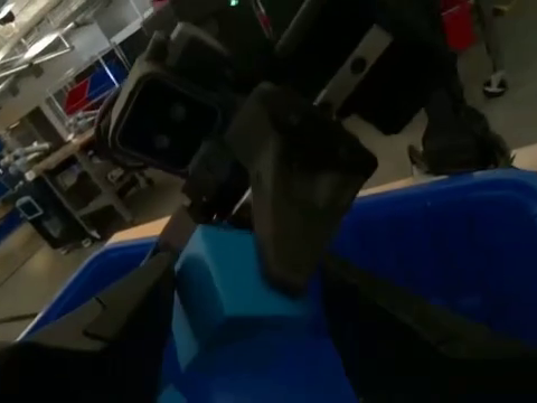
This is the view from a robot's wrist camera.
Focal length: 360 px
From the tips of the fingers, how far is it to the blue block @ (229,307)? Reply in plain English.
The gap from the gripper tips to the blue block @ (229,307) is around 0.022 meters.
